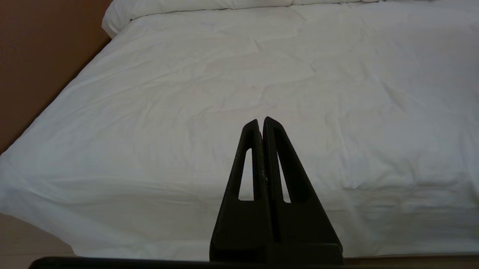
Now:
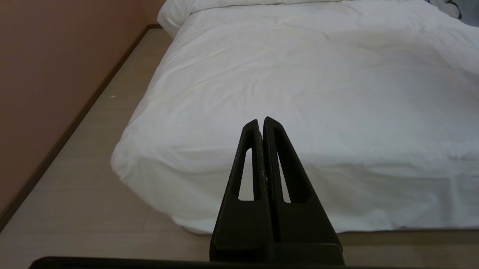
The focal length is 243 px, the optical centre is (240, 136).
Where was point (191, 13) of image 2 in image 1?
[130, 20]
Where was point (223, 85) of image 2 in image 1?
[123, 103]
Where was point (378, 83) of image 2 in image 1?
[291, 98]
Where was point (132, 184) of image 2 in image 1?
[14, 215]
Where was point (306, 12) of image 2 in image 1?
[249, 17]
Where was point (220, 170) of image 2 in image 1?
[101, 201]
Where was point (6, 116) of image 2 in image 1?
out of view
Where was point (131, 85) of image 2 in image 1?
hidden
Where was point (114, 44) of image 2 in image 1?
[74, 49]
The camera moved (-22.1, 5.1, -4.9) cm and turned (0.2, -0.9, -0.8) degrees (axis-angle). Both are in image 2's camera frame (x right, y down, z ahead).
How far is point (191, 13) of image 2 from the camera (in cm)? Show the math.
In image 1: (130, 20)
Lens distortion: small
Corrected for the turn = (130, 20) rotated by (-0.2, 0.9, 0.8) degrees = (136, 20)
Parallax in x = 136 − 191 = -55 px
Pixels from centre = 136 − 240 = -104 px
Depth = (focal length × move right − pixels from centre × move ahead) ÷ parallax = (243 × (-22.1) − (-104) × (-4.9)) ÷ (-55) = (-5370.3 − 509.6) ÷ (-55) = -5879.9 ÷ (-55) = 106.9 cm
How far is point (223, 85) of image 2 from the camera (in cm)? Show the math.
In image 1: (123, 103)
Lens distortion: small
Corrected for the turn = (123, 103) rotated by (-0.2, 0.9, 0.8) degrees = (128, 103)
Parallax in x = 128 − 223 = -95 px
Pixels from centre = 128 − 240 = -112 px
Depth = (focal length × move right − pixels from centre × move ahead) ÷ parallax = (243 × (-22.1) − (-112) × (-4.9)) ÷ (-95) = (-5370.3 − 548.8) ÷ (-95) = -5919.1 ÷ (-95) = 62.3 cm
